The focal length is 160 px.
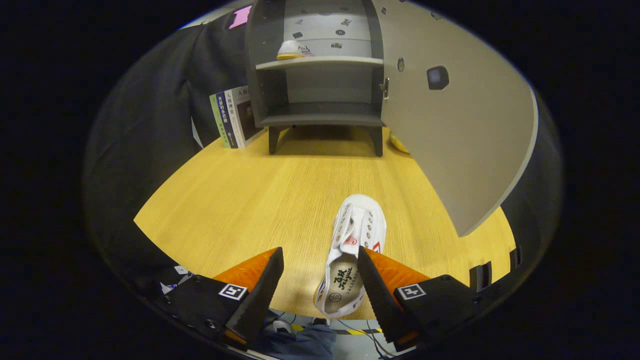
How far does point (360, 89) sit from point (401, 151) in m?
0.325

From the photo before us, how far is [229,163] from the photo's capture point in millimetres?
427

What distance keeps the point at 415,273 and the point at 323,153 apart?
1.256 feet

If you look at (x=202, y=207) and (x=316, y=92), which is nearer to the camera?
(x=202, y=207)

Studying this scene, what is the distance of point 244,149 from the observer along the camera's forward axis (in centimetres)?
49.4

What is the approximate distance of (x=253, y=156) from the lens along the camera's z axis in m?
0.446

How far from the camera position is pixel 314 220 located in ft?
0.841

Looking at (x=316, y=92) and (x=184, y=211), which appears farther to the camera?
(x=316, y=92)

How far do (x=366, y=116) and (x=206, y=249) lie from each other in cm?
47.2

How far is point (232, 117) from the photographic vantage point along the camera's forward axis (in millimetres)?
418

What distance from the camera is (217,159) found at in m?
0.466

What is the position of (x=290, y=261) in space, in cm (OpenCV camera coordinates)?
(-4.7, 11.9, 20.2)

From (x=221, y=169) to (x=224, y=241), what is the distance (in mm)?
283

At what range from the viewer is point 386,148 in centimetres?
44.2

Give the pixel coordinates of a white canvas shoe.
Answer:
(352,245)

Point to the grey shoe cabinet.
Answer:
[320, 75]

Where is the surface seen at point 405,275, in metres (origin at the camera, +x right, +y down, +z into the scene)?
(0.055, 0.070, 0.086)

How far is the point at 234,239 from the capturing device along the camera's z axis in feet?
0.744

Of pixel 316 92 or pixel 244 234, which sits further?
pixel 316 92
